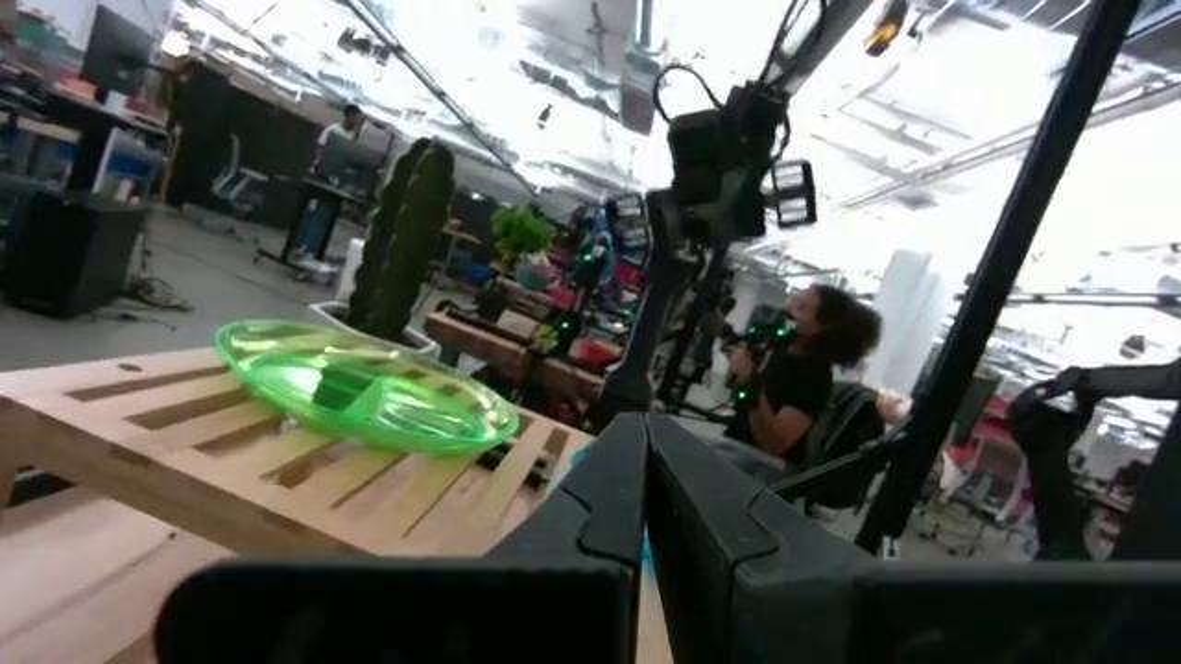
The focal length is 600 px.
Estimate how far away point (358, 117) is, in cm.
524.6
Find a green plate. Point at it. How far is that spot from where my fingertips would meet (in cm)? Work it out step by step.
Where the fingertips would meet: pixel (650, 440), depth ≈ 11.0 cm
Green plate: pixel (375, 395), depth ≈ 32.9 cm
Forward = object depth - fingertip depth = 32.9 - 11.0 = 21.9 cm
Right of the fingertips ≈ -13.1 cm
Down from the fingertips ≈ 1.4 cm
Total distance = sqrt(forward^2 + right^2 + down^2) = sqrt(21.9^2 + (-13.1)^2 + 1.4^2) = 25.6 cm
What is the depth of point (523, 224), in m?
2.267
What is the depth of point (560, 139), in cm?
530.6
